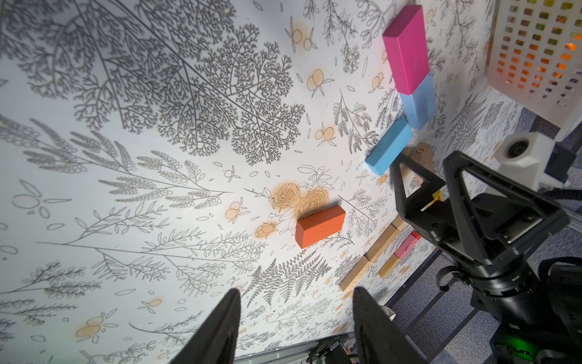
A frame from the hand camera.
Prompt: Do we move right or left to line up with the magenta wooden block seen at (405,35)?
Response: Easy: right.

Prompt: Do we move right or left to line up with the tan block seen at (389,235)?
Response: Easy: right.

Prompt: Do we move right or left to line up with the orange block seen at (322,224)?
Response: Easy: right.

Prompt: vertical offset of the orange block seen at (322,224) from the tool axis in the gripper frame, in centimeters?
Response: Move the gripper 5.4 centimeters down.

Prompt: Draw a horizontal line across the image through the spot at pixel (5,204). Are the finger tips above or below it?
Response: In the image, the finger tips are below the spot at pixel (5,204).

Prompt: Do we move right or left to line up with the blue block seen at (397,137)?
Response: Easy: right.

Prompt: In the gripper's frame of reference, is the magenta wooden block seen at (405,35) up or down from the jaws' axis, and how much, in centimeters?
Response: Move 11.0 centimeters up.

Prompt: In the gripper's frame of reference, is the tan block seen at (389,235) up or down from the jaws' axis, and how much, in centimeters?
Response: It's 16.6 centimeters down.

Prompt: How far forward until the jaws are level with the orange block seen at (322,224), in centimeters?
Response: 11.9 centimeters in the pointing direction.

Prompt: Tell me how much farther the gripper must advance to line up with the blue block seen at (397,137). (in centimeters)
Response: Close to 15.9 centimeters.

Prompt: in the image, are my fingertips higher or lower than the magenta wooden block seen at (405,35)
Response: The fingertips are lower in the image.

